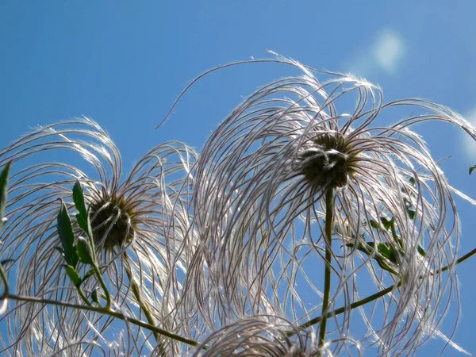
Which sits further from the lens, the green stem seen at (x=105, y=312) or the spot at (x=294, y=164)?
spot at (x=294, y=164)
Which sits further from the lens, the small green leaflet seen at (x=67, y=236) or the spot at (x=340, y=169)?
spot at (x=340, y=169)
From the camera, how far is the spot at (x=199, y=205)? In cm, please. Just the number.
38.4
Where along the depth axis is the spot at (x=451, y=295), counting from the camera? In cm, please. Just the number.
37.9
